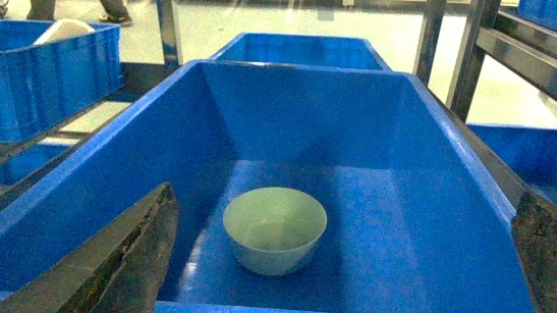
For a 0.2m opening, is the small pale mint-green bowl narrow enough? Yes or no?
Yes
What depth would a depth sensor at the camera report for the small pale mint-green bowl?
0.524m
